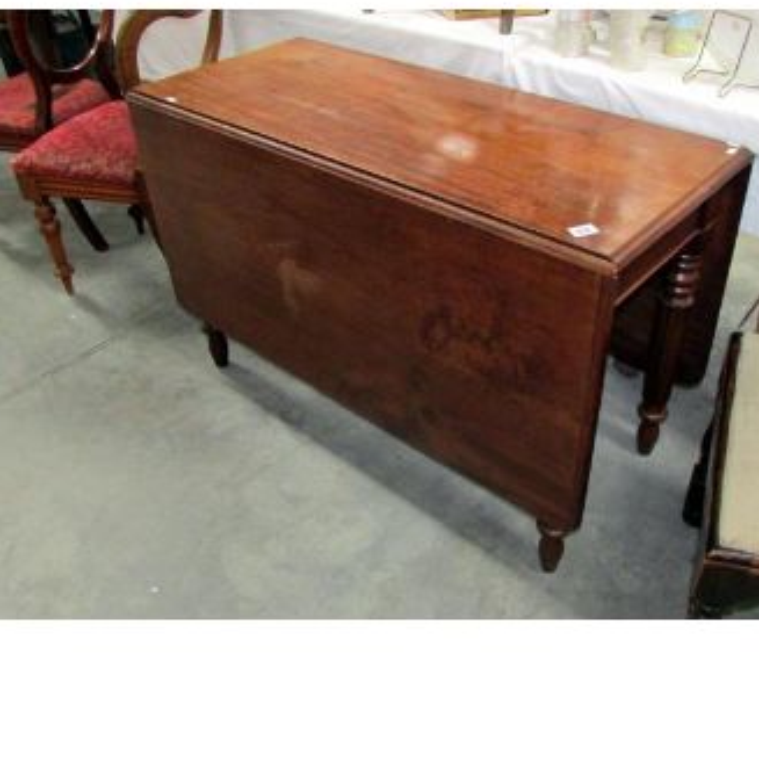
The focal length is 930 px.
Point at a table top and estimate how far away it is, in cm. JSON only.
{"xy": [463, 142], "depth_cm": 144.0}
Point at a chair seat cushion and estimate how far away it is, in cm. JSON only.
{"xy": [19, 105], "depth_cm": 215.9}
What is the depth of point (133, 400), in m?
1.878
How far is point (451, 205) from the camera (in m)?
1.293
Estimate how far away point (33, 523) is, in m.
1.644
